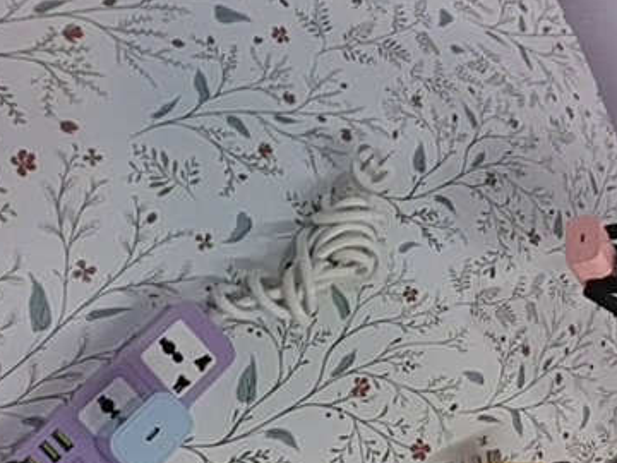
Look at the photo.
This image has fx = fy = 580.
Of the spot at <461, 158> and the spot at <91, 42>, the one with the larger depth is the spot at <461, 158>.
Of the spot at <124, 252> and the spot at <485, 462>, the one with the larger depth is the spot at <485, 462>.
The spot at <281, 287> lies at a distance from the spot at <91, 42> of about twenty-two centimetres.
